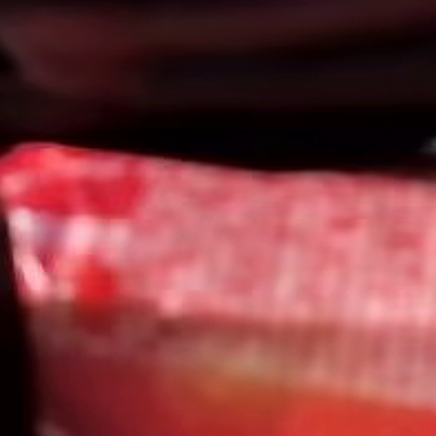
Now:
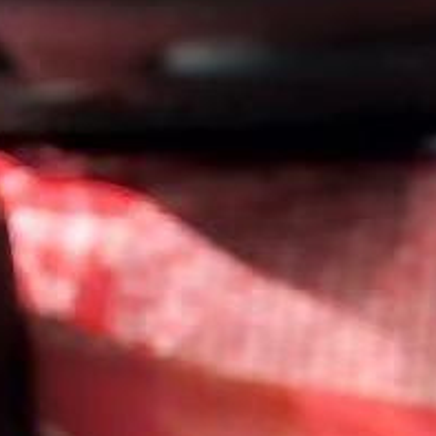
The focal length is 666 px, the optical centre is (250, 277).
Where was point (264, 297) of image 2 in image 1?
moved
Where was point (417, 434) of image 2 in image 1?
moved
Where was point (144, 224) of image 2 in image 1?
moved
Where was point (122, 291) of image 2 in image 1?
moved
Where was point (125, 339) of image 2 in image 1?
moved
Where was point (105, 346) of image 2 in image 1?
moved
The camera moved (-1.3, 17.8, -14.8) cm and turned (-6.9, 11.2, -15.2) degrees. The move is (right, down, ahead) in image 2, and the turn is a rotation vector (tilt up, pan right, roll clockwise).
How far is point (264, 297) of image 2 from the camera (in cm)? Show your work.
Same point in image 1: it moved, so can't triangulate
Depth by eye: about 7.7 cm
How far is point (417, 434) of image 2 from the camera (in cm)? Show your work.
Same point in image 1: it moved, so can't triangulate
Depth by eye: about 7.0 cm
